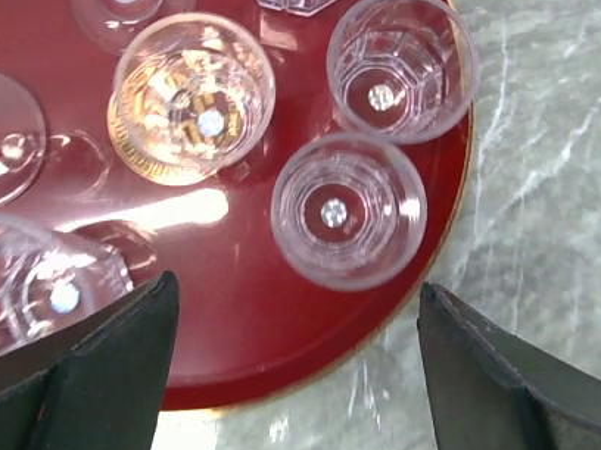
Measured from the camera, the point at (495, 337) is 102 mm away.
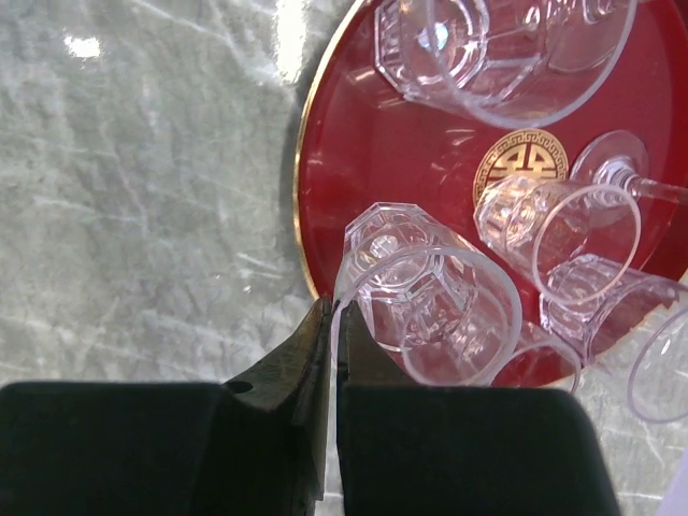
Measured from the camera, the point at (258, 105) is 220 mm away.
